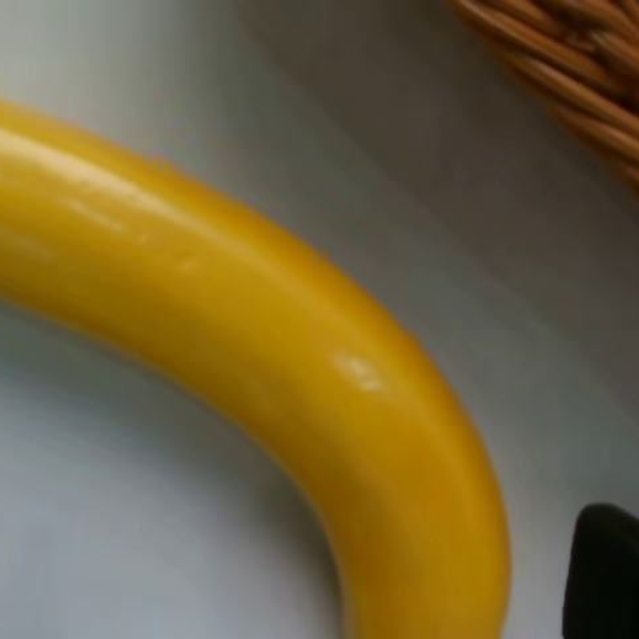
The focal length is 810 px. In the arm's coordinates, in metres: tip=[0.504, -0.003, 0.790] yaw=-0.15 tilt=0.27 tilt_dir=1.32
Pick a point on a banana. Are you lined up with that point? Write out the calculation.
Banana: at (212, 305)
Going straight down, the gripper lands at: (237, 430)
Offset right in the image ≈ -0.006 m
Offset up in the image ≈ 0.027 m
Image right, in the arm's axes = (cos(yaw), sin(yaw)) = (cos(-0.15), sin(-0.15)) = (0.989, -0.149)
Image up, in the arm's axes = (-sin(yaw), cos(yaw)) = (0.149, 0.989)
Move = offset right × image right + offset up × image up = -0.006 × (0.989, -0.149) + 0.027 × (0.149, 0.989) = (-0.002, 0.028) m
New position = tip + move = (0.504, -0.003) + (-0.002, 0.028) = (0.502, 0.025) m
Distance to move = √((-0.002)² + 0.028²) = 0.028 m
Lined up (within 0.02 m)? 0.028 ≥ 0.02, so no
